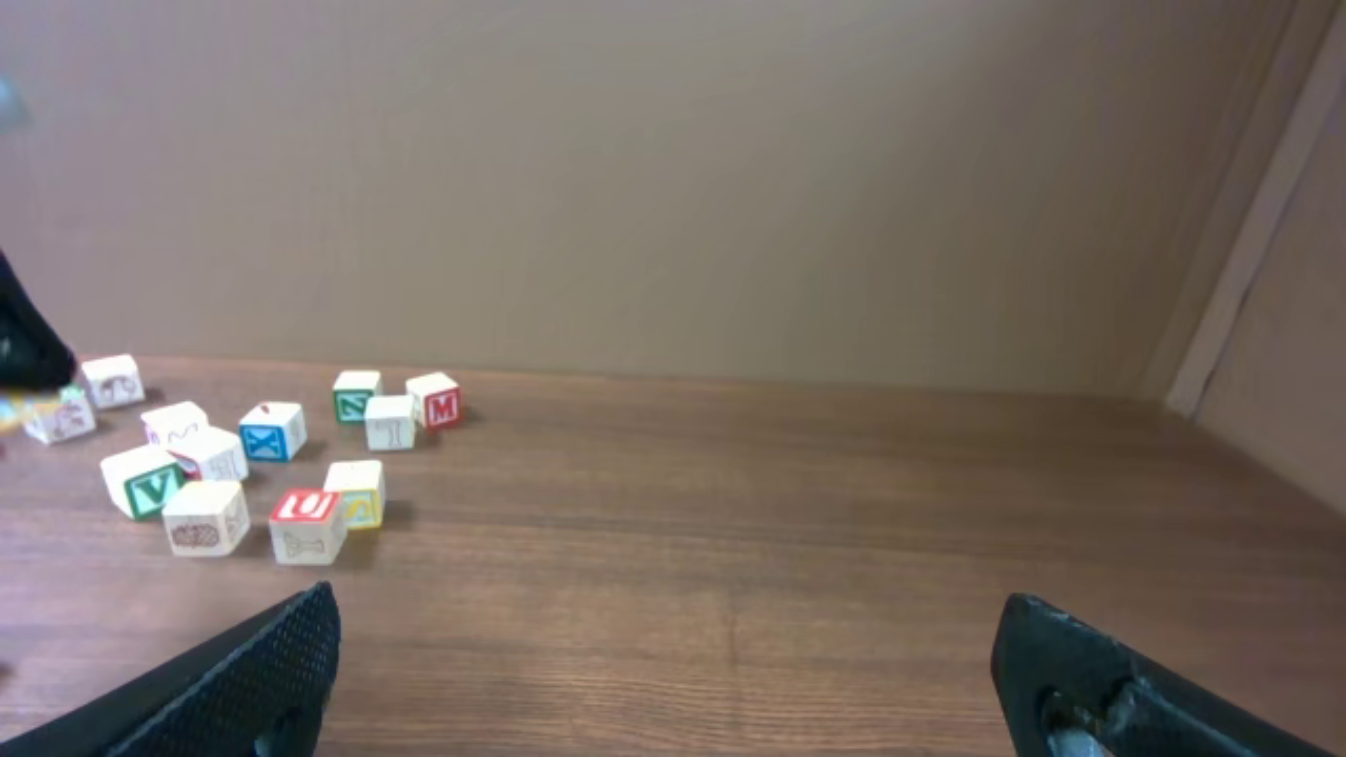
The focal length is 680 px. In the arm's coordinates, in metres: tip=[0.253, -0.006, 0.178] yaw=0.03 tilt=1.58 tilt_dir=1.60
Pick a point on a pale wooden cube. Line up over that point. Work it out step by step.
Pale wooden cube: pixel (207, 524)
Going straight down, the gripper lands: below the picture
Offset right in the picture ~ -0.240 m
Offset up in the picture ~ 0.230 m
Picture right, in the arm's axes = (cos(yaw), sin(yaw)) = (cos(0.03), sin(0.03)) = (1.000, 0.030)
Picture up, in the arm's axes = (-sin(yaw), cos(yaw)) = (-0.030, 1.000)
Move = offset right * picture right + offset up * picture up = -0.240 * (1.000, 0.030) + 0.230 * (-0.030, 1.000) = (-0.247, 0.223) m
New position = tip + move = (0.253, -0.006) + (-0.247, 0.223) = (0.006, 0.217) m
Distance to move = sqrt((-0.247)**2 + 0.223**2) = 0.333 m
Lined up before the move (within 0.02 m)? 0.333 >= 0.02, so no
